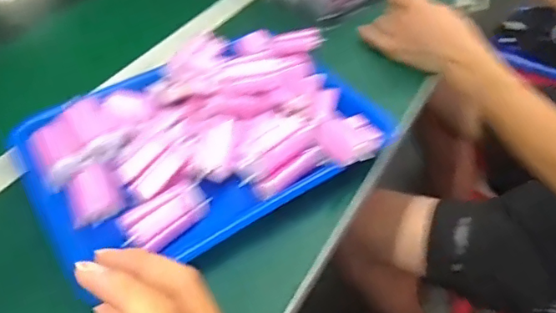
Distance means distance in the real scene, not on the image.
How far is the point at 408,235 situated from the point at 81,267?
582 millimetres

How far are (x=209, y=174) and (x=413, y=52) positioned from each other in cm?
31.3

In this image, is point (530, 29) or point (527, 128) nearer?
point (527, 128)

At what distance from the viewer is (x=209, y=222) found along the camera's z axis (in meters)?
0.483

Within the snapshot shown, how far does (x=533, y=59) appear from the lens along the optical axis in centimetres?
112.9

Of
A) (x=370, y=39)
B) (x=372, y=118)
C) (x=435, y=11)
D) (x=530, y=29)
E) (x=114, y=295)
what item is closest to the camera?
(x=114, y=295)

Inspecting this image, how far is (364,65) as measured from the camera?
682 millimetres

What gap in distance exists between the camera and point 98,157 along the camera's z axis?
0.519 metres

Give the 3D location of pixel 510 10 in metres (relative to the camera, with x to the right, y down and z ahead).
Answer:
(0.522, -0.330, 1.160)

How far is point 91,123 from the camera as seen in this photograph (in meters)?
0.543

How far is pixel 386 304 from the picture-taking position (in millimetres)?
946

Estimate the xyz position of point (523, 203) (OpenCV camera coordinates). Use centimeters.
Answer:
(30.7, 5.7, 67.3)

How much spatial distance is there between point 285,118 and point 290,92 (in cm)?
3.8

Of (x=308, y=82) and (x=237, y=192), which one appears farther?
(x=308, y=82)

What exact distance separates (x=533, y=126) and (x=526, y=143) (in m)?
0.019

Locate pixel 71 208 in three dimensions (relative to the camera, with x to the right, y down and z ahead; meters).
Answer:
(-0.190, 0.046, 0.485)

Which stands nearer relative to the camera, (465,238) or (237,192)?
(237,192)

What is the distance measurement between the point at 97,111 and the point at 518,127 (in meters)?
0.439

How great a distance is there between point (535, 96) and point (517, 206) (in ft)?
0.619

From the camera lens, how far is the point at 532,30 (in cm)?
117.5

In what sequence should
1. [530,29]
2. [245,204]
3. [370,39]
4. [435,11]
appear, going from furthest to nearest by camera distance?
[530,29]
[370,39]
[435,11]
[245,204]

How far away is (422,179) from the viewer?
1101mm

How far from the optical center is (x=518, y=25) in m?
1.149
